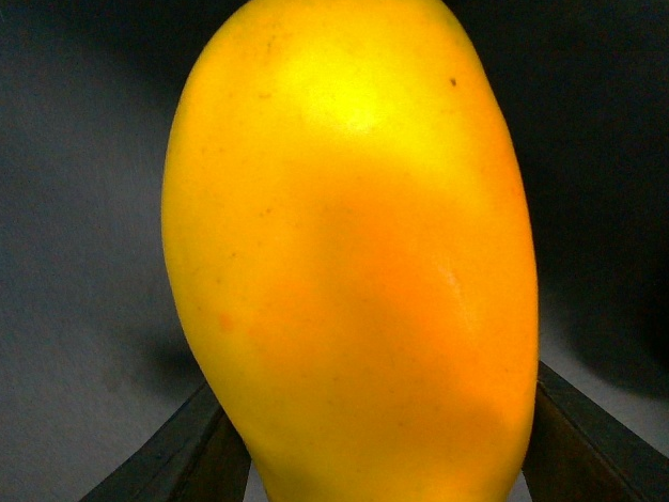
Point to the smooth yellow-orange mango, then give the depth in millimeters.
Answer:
(353, 263), 59 millimeters

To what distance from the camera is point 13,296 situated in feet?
0.392

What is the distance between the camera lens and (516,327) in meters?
0.066

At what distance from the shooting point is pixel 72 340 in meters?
0.123

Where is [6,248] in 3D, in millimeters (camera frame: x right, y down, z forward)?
(-92, -1, 118)

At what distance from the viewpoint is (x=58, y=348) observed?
0.122 metres

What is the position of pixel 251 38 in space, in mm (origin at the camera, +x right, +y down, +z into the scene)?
(-12, -31, 62)

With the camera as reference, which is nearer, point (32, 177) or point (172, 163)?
point (172, 163)

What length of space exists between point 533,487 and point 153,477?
0.230ft

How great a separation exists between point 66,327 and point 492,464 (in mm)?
117

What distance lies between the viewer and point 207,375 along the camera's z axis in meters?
0.071

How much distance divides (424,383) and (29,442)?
0.127 metres

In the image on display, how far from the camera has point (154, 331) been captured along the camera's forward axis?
12.4cm

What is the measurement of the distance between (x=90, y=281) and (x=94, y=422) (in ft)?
0.141

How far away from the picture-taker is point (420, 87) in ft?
0.197

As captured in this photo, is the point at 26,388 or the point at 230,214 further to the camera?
the point at 26,388

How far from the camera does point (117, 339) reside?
0.124 m

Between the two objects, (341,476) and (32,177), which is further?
(32,177)
